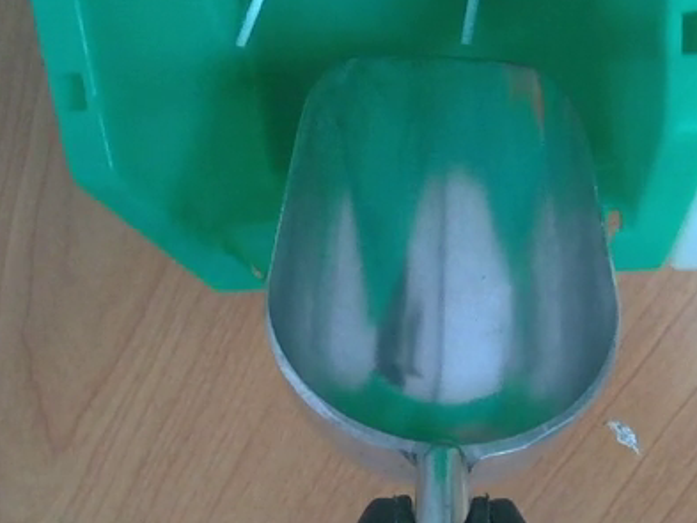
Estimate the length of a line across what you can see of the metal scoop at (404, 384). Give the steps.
Physical span ≈ 4.8 cm
Edges: (293, 384), (600, 384)
Span in pixels = 600 - 293 = 307 px
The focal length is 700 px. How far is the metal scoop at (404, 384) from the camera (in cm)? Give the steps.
Depth = focal length · physical span / span in pixels = 700 · 4.8 / 307 = 10.9 cm
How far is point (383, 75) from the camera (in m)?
0.13
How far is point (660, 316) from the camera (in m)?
0.21
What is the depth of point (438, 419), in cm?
10.3
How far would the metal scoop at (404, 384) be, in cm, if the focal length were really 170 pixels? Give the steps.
Depth = focal length · physical span / span in pixels = 170 · 4.8 / 307 = 2.7 cm
